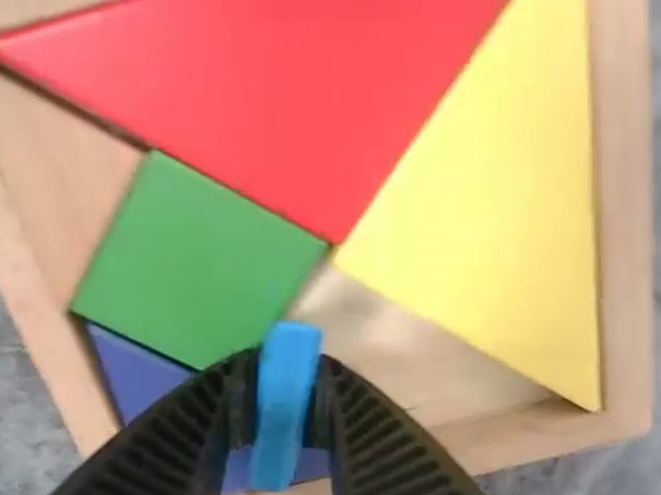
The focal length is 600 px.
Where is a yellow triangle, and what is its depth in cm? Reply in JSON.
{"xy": [500, 212], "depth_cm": 12.2}
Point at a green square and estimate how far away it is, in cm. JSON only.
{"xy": [186, 264], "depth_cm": 11.8}
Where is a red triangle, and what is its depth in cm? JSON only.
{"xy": [274, 66], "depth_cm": 10.6}
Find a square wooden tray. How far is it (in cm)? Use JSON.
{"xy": [620, 224], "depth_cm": 12.5}
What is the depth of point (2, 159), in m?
0.111
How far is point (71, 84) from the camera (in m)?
0.105
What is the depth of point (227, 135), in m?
0.110
